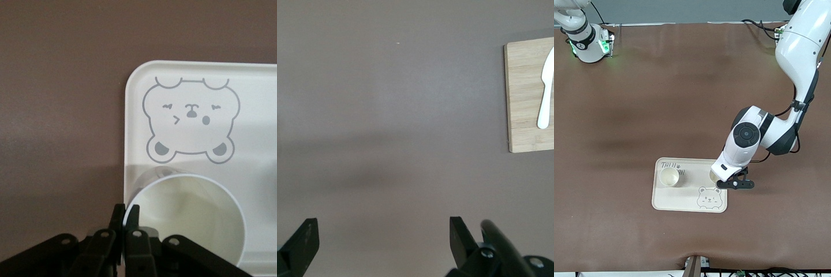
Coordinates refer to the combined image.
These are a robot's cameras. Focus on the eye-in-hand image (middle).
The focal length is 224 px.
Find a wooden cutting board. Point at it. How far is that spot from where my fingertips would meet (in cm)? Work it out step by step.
Where the fingertips would meet: pixel (383, 220), depth ≈ 16.4 cm
Wooden cutting board: pixel (524, 115), depth ≈ 48.6 cm
Ahead = object depth − fingertip depth = 48.6 − 16.4 = 32.2 cm
Right of the fingertips ≈ 28.7 cm
Down from the fingertips ≈ -11.2 cm
Total distance = √(ahead² + right² + down²) = √(32.2² + 28.7² + (-11.2)²) = 44.6 cm
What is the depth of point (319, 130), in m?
0.525
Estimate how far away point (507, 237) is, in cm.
54.0
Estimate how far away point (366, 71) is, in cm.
50.3
